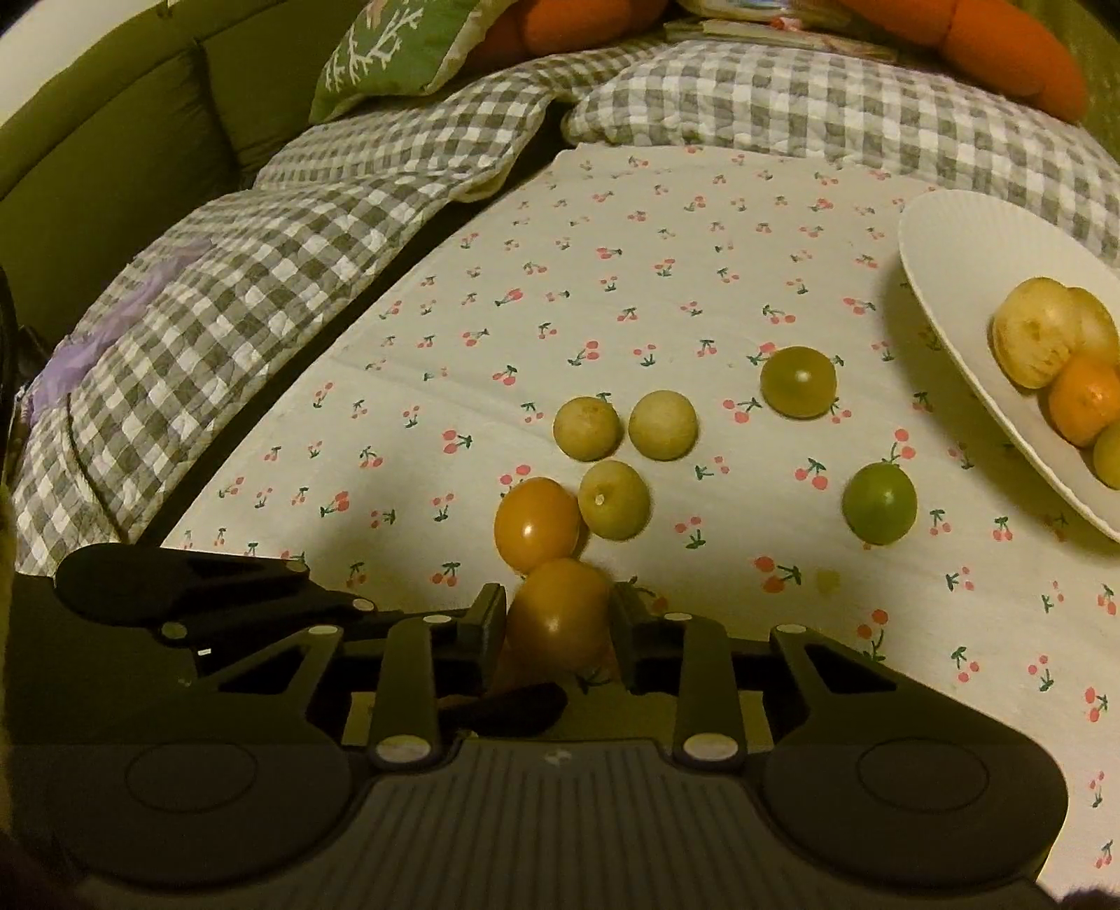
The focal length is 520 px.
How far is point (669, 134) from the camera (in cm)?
35.2
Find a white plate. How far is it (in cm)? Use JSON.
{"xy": [966, 244], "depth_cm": 17.8}
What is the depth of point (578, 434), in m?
0.199
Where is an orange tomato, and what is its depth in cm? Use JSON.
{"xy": [538, 526], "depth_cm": 17.2}
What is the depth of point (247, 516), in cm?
24.6
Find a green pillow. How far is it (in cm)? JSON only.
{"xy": [402, 45], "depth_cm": 36.5}
